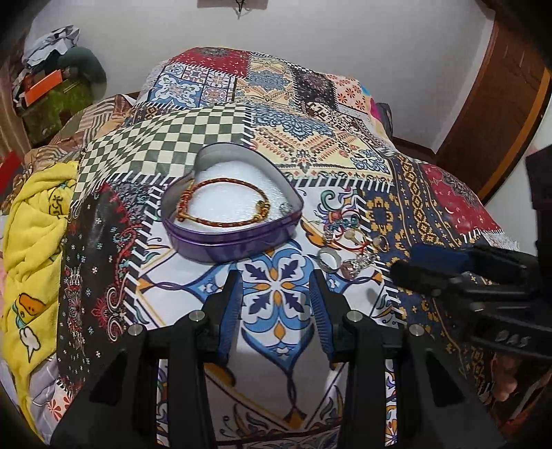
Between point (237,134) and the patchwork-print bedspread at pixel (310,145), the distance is 8.2 centimeters.
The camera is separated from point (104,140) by 21.8 centimeters.
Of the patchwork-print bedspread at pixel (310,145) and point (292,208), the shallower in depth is point (292,208).
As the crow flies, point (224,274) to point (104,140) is 28.2 centimeters.
